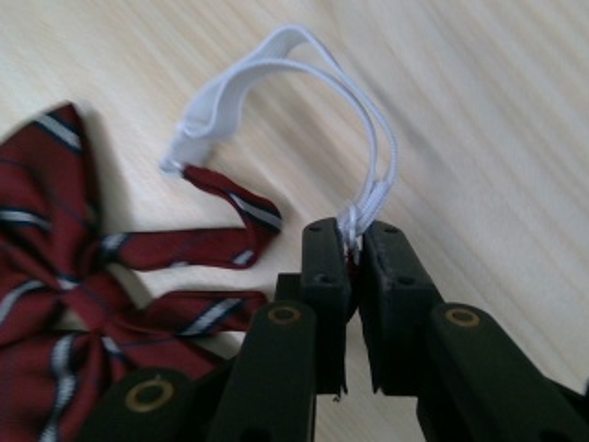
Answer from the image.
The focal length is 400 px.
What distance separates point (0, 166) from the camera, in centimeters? 14.3 cm
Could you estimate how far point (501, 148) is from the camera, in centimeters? 13.8 cm
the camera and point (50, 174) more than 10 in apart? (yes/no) No
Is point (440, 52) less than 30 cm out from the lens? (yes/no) Yes
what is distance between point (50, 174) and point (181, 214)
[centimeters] 4.4 cm
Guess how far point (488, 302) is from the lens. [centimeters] 13.8 cm
